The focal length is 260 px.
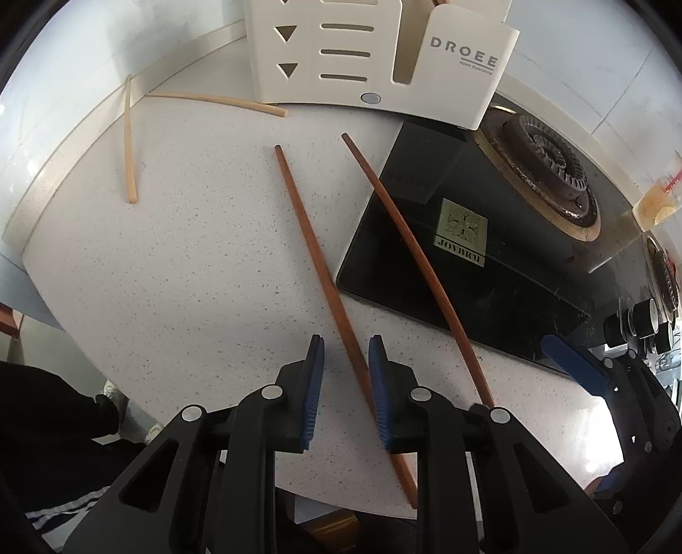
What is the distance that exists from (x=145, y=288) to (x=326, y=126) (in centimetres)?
18.0

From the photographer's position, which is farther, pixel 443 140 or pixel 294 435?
pixel 443 140

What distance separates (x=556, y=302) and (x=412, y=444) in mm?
164

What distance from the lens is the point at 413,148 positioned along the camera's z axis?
18.4 cm

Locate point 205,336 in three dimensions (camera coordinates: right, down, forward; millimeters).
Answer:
(-71, 31, 124)

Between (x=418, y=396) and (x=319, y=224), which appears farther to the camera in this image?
(x=319, y=224)

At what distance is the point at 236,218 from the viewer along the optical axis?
152 millimetres

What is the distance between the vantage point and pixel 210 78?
22.6 cm

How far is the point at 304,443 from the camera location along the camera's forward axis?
66 mm

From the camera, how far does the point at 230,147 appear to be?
0.18 meters

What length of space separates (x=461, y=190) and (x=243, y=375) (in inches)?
7.31

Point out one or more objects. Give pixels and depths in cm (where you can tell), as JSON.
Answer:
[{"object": "white DROEE utensil holder", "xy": [376, 58], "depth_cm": 14.7}, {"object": "black glass gas stove", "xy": [512, 255]}, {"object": "drink cup", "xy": [659, 199]}]

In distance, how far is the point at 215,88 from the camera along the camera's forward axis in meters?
0.21

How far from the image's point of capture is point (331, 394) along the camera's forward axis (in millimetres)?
120

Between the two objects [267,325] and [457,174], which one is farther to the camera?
[457,174]

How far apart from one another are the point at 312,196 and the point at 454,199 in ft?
0.32

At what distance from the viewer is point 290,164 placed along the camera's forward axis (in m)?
0.17

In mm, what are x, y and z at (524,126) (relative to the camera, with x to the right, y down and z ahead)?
(199, -167, 201)
